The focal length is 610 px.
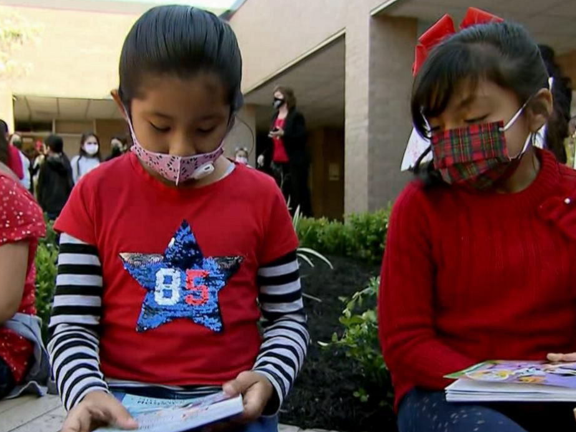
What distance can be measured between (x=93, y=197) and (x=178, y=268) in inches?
11.1

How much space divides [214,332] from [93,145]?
959cm

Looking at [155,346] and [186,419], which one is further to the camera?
[155,346]

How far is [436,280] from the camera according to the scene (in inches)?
63.1

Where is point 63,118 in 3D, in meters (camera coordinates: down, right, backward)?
(-3.05, -6.98, -18.66)

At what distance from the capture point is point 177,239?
4.88 feet

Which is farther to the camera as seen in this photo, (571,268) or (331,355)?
(331,355)

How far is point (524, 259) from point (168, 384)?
91 cm

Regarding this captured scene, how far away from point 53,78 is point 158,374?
14.9 meters

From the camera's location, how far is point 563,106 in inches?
118

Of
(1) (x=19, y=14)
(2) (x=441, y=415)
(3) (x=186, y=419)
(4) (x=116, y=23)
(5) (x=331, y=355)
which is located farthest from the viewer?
(4) (x=116, y=23)

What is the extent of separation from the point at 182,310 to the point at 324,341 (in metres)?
1.47

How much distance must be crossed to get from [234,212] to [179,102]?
0.32 metres

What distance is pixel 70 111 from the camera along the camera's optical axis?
681 inches

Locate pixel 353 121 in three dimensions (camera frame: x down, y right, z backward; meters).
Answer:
(-1.25, 0.85, -8.33)

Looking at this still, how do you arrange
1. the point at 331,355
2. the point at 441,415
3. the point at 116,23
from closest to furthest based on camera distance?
the point at 441,415, the point at 331,355, the point at 116,23

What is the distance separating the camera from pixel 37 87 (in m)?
14.7

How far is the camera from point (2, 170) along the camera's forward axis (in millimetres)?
1947

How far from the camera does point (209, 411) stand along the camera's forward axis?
1.17 metres

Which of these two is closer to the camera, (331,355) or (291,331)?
(291,331)

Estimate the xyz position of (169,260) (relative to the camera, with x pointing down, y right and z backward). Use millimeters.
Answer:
(108, -290, -1482)

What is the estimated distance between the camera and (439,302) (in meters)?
1.61

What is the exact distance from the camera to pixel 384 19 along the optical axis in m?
7.96
